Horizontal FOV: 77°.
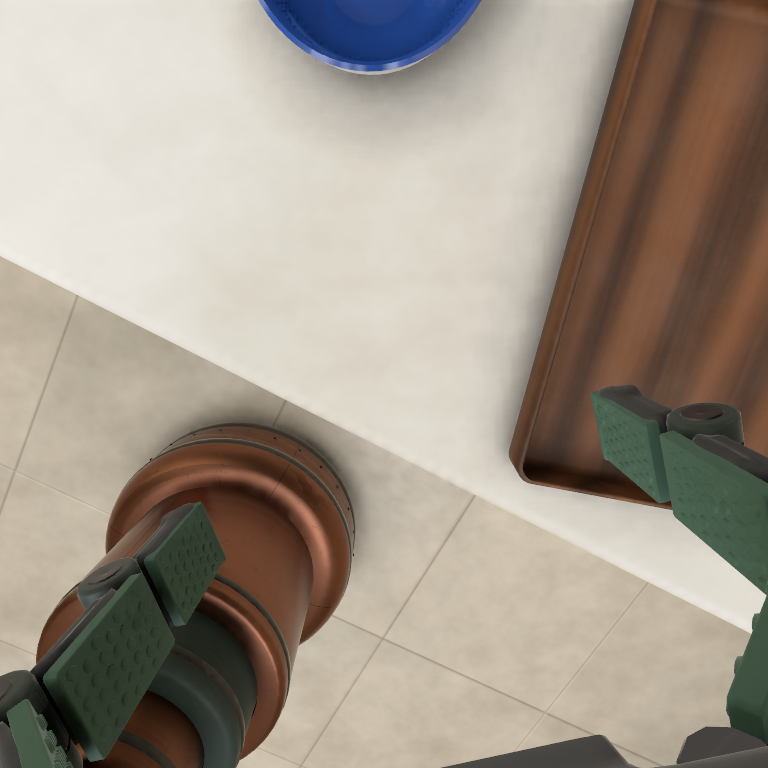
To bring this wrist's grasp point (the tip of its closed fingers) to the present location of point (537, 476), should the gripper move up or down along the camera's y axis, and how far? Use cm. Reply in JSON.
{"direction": "down", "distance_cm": 2.1}

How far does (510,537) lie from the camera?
1.168 m

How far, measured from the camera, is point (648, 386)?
0.283 meters

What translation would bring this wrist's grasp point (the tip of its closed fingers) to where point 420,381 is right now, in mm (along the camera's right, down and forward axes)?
(17, -35, 122)

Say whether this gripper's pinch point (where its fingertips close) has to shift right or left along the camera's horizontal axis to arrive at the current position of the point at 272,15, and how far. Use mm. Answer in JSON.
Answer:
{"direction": "left", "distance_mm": 52}

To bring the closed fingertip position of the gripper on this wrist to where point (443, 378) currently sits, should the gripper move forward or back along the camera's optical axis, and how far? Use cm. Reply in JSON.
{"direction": "forward", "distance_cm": 12.2}

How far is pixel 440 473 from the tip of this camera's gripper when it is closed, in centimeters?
14.5

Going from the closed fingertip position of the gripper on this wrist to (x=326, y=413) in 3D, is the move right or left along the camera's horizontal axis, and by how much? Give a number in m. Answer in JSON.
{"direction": "left", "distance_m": 0.041}

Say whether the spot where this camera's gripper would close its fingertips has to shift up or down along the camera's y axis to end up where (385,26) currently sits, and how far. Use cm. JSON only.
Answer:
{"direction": "up", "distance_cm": 21.0}

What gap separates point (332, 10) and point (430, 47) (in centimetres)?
6.6

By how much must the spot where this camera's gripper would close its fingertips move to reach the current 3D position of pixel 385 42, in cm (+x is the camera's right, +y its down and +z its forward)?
(-0.4, -20.0, 6.7)

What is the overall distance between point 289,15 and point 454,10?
2.99 inches

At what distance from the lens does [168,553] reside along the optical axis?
145mm

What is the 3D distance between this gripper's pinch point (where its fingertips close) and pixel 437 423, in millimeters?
132

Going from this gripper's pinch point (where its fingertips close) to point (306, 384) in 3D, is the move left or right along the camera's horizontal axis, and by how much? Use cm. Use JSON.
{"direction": "left", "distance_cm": 5.2}

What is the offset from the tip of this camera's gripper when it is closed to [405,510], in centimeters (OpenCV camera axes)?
(4.7, 27.2, 98.8)

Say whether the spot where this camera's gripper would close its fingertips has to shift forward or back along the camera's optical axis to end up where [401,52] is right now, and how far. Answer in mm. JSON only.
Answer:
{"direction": "forward", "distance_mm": 64}

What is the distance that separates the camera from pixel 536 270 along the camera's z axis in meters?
0.272

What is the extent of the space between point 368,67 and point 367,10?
0.054m

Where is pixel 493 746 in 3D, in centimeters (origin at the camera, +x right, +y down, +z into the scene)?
(30.6, 101.2, 133.5)
